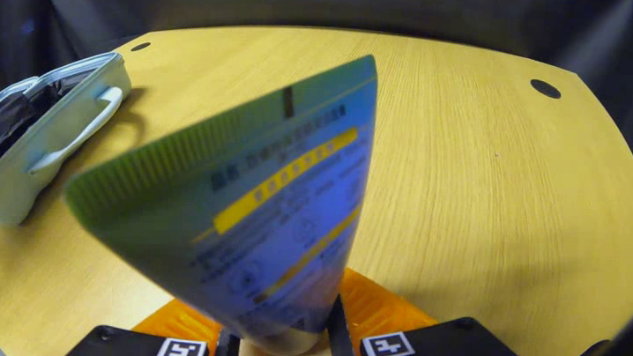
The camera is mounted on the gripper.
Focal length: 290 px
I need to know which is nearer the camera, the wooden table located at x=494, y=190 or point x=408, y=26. the wooden table located at x=494, y=190
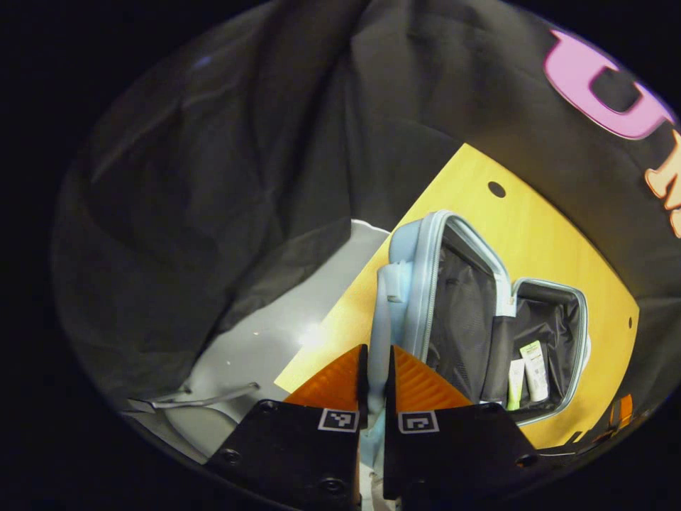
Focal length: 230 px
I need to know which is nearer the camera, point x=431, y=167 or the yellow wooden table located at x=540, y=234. the yellow wooden table located at x=540, y=234
